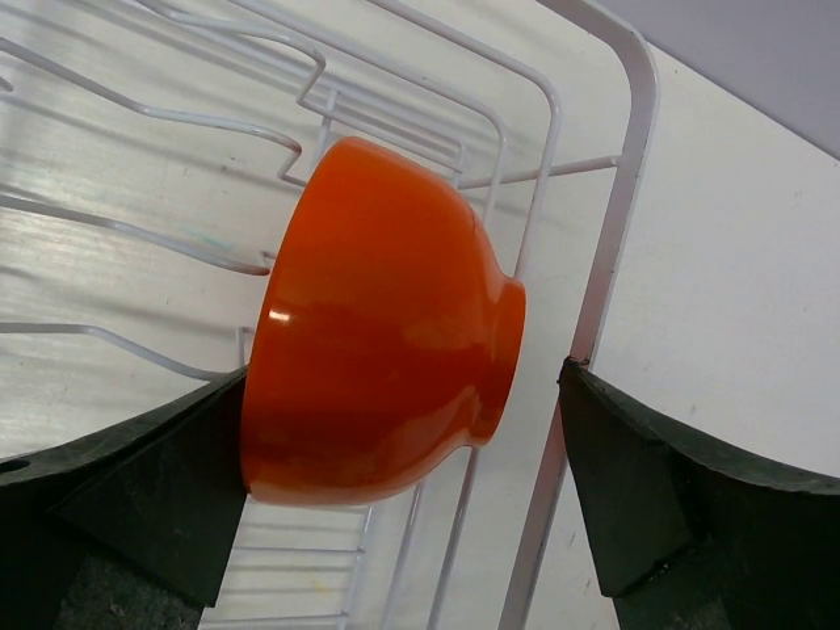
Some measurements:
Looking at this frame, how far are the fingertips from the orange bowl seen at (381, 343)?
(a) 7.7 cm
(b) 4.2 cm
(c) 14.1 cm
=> b
